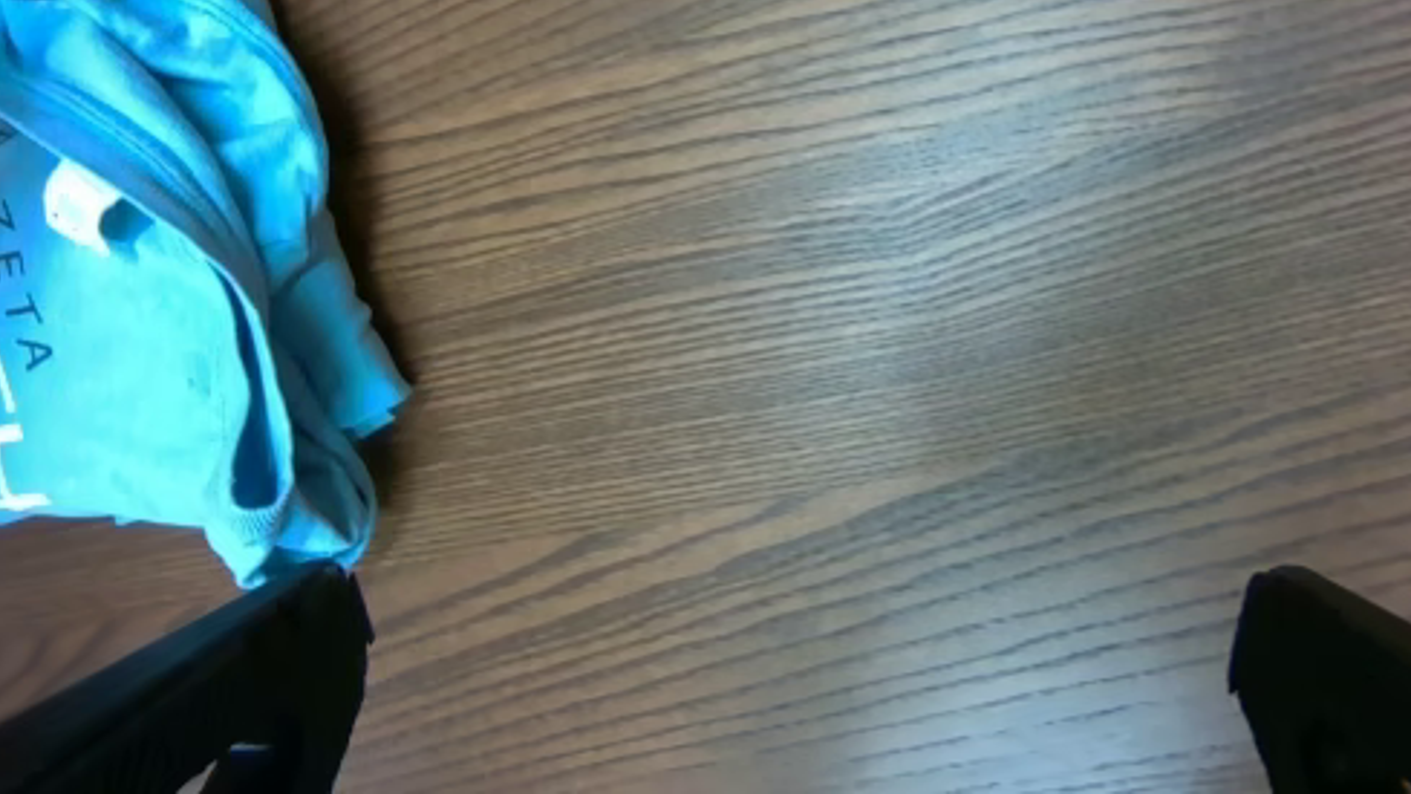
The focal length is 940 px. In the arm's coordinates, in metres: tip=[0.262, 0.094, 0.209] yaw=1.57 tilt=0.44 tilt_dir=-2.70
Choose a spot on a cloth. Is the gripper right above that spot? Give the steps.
Cloth: pixel (177, 373)
Spot straight below the gripper: (932, 356)
Offset right in the picture ≈ -0.244 m
Offset up in the picture ≈ -0.008 m
Picture right, in the arm's axes = (cos(yaw), sin(yaw)) = (cos(1.57), sin(1.57)) = (0.001, 1.000)
Picture up, in the arm's axes = (-sin(yaw), cos(yaw)) = (-1.000, 0.001)
Move = offset right × picture right + offset up × picture up = -0.244 × (0.001, 1.000) + (-0.008) × (-1.000, 0.001) = (0.008, -0.244) m
Goal = tip + move = (0.262, 0.094) + (0.008, -0.244) = (0.270, -0.150) m
Length of the move = √(0.008² + (-0.244)²) = 0.244 m
Lined up (within 0.02 m)? 0.244 ≥ 0.02, so no
